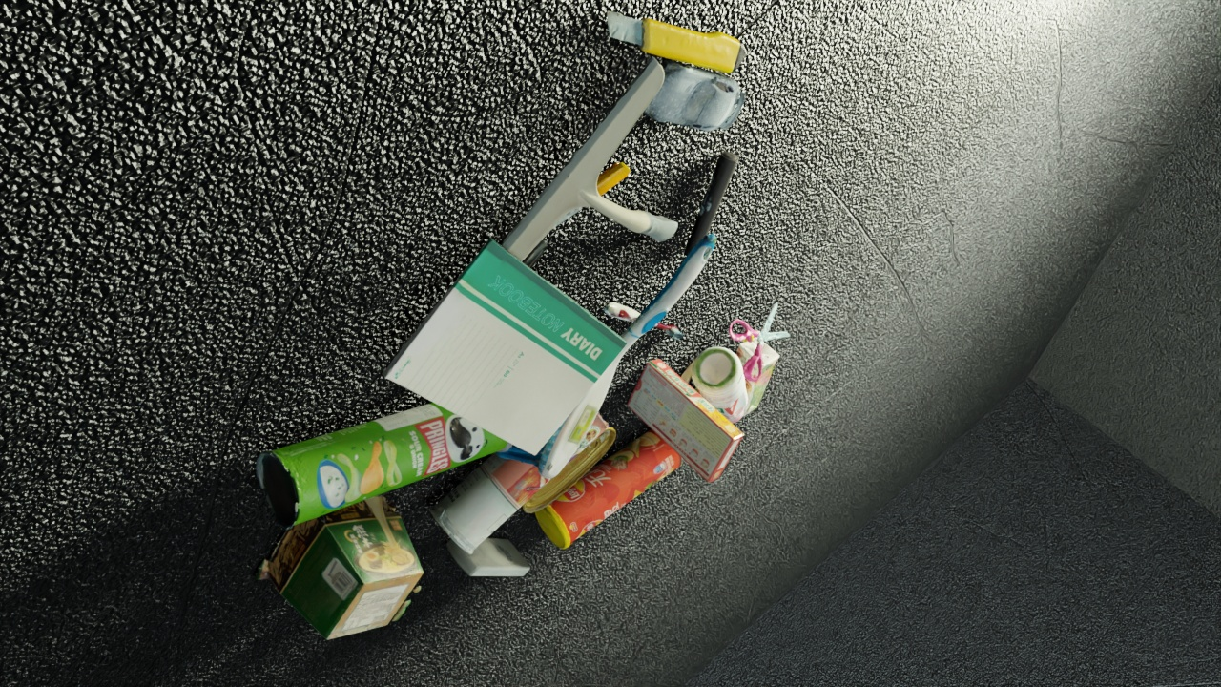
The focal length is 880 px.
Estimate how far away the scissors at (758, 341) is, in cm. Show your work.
Edges: (734, 320), (758, 380)
Actual size across the line of sight ≈ 9.3 cm
Apparent size = sqrt((758 - 734)^2 + (380 - 320)^2) = 65 px
Depth = focal length * actual size / apparent size = 880 * 9.3 / 65 = 125.9 cm
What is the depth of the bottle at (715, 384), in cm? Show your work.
Edges: (731, 350), (731, 421)
Actual size across the line of sight ≈ 10.1 cm
Apparent size = 421 - 350 = 71 px
Depth = focal length * actual size / apparent size = 880 * 10.1 / 71 = 125.2 cm
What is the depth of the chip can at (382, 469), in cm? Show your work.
Edges: (273, 515), (500, 439)
Actual size across the line of sight ≈ 22.4 cm
Apparent size = sqrt((500 - 273)^2 + (515 - 439)^2) = 239 px
Depth = focal length * actual size / apparent size = 880 * 22.4 / 239 = 82.5 cm
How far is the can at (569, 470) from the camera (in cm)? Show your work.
Edges: (605, 422), (529, 513)
Actual size across the line of sight ≈ 14.8 cm
Apparent size = sqrt((605 - 529)^2 + (513 - 422)^2) = 119 px
Depth = focal length * actual size / apparent size = 880 * 14.8 / 119 = 109.4 cm
